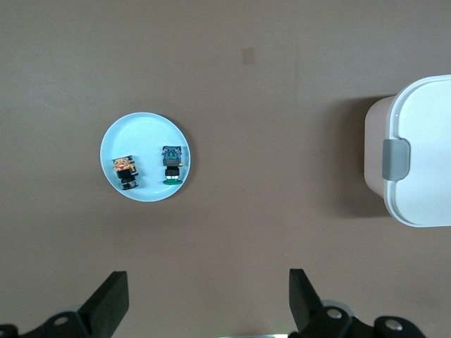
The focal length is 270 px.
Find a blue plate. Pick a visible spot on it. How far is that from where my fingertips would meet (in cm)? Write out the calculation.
Where the fingertips would meet: at (210, 275), depth: about 16.4 cm
Blue plate: at (139, 135), depth: about 56.2 cm
Forward = object depth - fingertip depth = 56.2 - 16.4 = 39.8 cm
Right of the fingertips: about -17.1 cm
Down from the fingertips: about -13.7 cm
Total distance = sqrt(forward^2 + right^2 + down^2) = sqrt(39.8^2 + (-17.1)^2 + (-13.7)^2) = 45.4 cm
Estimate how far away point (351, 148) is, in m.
0.564
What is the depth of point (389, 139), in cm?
41.1
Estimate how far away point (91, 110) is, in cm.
55.4
